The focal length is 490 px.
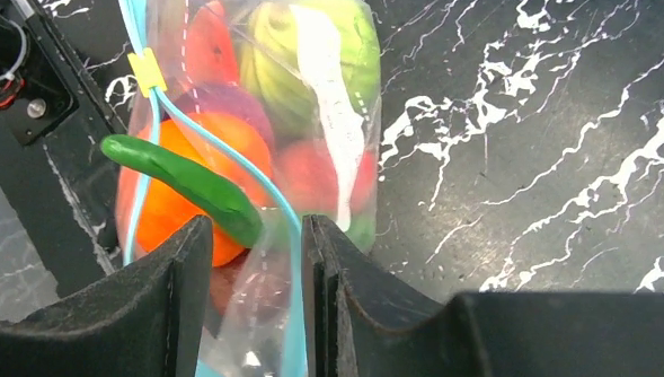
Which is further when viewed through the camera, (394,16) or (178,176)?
(394,16)

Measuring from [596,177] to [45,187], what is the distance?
45.8cm

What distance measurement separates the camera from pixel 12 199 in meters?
0.43

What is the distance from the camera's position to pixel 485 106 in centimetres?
38.9

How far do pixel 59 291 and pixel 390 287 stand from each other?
0.41m

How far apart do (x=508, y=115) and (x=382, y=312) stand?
0.34m

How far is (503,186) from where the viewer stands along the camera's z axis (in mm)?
376

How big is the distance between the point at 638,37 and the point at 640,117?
0.06m

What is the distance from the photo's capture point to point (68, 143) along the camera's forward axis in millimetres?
436

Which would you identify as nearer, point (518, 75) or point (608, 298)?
point (608, 298)

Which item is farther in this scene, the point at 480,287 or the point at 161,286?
the point at 480,287

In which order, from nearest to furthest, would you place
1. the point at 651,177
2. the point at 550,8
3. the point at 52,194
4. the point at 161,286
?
1. the point at 161,286
2. the point at 651,177
3. the point at 550,8
4. the point at 52,194

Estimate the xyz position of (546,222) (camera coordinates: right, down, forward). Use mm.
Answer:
(152, 24, 368)

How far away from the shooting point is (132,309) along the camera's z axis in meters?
0.07

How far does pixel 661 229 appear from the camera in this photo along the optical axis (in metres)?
0.36

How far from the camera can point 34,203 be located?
1.402 feet

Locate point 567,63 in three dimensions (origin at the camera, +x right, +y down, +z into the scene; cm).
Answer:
(17.8, -9.5, 38.7)

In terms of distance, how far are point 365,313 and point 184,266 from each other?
5.1 centimetres

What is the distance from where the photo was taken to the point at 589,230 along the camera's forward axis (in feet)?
1.19

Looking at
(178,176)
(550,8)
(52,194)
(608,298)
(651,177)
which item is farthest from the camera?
(52,194)

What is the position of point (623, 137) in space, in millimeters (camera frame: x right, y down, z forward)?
(209, -38, 372)

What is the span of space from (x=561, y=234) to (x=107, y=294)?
347mm

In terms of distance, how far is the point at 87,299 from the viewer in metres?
0.08
